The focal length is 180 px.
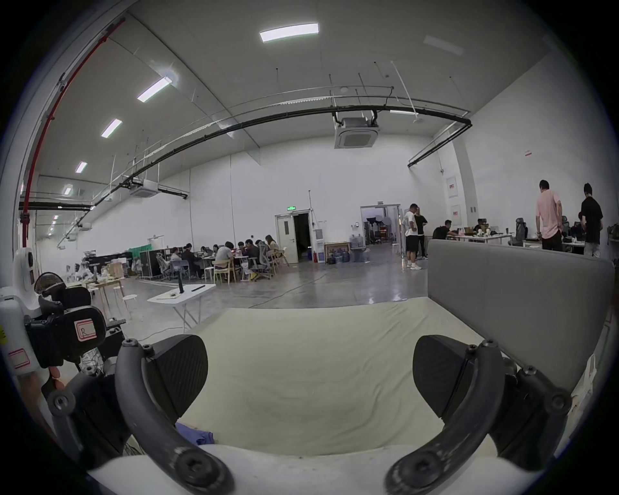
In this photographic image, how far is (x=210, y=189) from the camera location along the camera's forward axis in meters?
7.501

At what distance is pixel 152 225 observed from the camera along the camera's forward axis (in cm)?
799.8

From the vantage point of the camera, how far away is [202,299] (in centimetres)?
349.6

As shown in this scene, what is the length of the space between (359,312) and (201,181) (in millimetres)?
9122

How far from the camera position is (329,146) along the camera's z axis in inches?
271.09

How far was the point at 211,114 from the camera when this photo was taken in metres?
3.585

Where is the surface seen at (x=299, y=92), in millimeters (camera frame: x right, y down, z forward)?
(-297, -4400, 3952)

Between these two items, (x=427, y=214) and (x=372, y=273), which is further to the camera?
(x=427, y=214)

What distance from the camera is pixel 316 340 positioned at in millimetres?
1025

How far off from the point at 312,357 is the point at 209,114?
5.813 m

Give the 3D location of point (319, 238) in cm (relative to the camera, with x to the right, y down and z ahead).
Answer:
(37.9, -35.0, 706.1)

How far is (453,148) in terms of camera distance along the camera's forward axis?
5.235 meters

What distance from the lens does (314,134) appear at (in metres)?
6.663

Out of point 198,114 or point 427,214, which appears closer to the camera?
point 198,114

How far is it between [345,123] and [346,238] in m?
4.540

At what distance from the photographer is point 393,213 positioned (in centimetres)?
744.4

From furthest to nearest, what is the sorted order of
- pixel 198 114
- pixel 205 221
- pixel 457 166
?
pixel 205 221
pixel 457 166
pixel 198 114

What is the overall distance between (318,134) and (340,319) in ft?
24.511

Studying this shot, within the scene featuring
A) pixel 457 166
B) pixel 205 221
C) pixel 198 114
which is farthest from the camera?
pixel 205 221

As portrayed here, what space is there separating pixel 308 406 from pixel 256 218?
24.509 feet

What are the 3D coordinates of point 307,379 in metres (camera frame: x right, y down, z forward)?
(-0.010, 0.593, 0.685)

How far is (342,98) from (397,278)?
5265 mm

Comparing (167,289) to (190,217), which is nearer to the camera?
(167,289)
